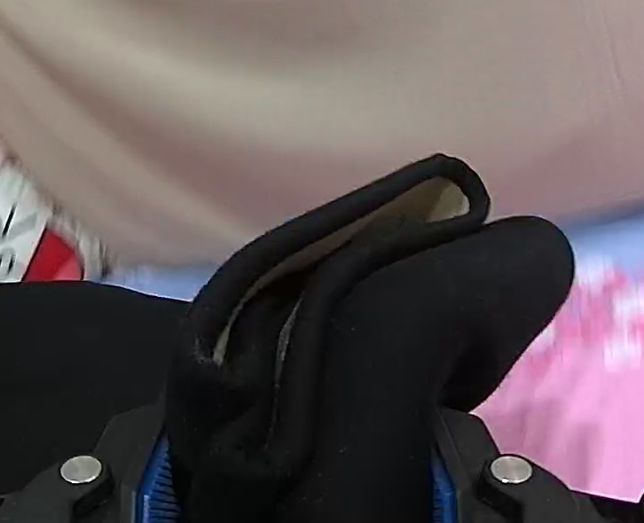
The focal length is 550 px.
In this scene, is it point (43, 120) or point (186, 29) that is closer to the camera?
point (186, 29)

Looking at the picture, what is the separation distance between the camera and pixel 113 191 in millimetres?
710

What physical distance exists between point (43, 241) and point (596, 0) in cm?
83.9

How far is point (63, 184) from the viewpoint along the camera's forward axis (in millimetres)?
754

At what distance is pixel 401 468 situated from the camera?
9.9cm

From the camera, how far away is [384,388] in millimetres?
103

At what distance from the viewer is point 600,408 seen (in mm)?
396

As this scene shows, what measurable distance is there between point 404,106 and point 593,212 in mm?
219

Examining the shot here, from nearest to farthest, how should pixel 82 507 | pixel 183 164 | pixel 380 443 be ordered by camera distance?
1. pixel 82 507
2. pixel 380 443
3. pixel 183 164

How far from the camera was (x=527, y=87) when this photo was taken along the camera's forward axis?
0.42m

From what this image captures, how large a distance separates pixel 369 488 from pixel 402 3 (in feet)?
1.29

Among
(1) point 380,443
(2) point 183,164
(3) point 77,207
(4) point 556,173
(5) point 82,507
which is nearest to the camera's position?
(5) point 82,507

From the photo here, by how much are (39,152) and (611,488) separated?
797mm

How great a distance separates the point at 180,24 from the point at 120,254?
45.8 cm

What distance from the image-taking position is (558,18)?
0.37m

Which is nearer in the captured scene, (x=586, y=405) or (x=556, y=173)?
(x=586, y=405)

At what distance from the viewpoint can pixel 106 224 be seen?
782 millimetres

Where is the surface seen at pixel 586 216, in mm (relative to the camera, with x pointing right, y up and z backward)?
(266, 42, -508)

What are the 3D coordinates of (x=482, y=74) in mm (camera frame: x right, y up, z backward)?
(133, 152, -422)

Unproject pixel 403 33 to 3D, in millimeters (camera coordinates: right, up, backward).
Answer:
(67, 184, -417)

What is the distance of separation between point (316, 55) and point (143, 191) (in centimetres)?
33.9

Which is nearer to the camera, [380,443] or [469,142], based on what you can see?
[380,443]

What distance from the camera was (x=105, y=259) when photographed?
870mm
